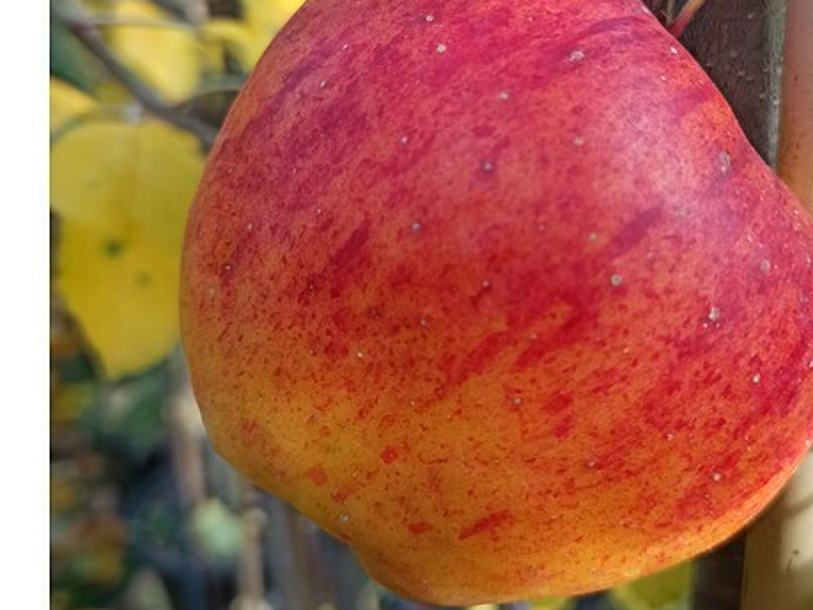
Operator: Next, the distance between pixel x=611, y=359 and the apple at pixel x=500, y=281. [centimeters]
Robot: 1.7 centimetres.
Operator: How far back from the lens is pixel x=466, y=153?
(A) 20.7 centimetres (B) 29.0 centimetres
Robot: A
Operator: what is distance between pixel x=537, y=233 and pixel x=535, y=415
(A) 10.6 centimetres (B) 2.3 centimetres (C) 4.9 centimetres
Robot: B
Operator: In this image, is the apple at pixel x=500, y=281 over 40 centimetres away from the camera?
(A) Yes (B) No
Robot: B
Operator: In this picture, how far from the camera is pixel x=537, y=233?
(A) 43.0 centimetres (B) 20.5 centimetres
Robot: B
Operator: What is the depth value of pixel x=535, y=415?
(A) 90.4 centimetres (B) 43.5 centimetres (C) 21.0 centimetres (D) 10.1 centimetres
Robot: C
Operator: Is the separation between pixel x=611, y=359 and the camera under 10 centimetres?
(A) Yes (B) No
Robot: B
